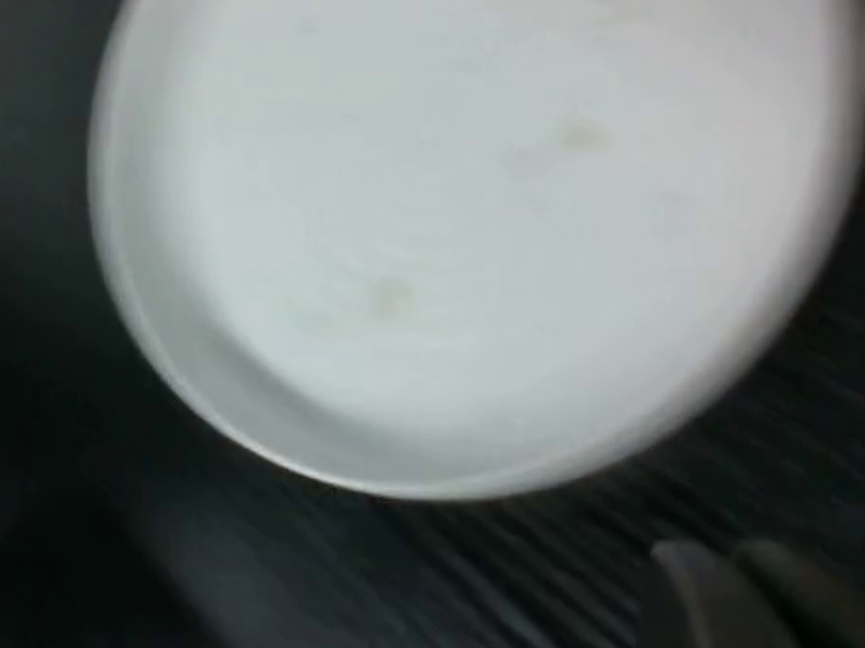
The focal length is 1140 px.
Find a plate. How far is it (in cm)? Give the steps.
Position in the image: (472, 155)
Edge pixels: (91, 171), (852, 171)
Size in pixels = 852 - 91 = 761 px
Real size ≈ 18.8 cm
Distance = focal length · real size / size in pixels = 1140 · 18.8 / 761 = 28.2 cm
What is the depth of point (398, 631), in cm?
26.9
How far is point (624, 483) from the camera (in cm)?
24.8
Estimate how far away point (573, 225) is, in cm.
26.3
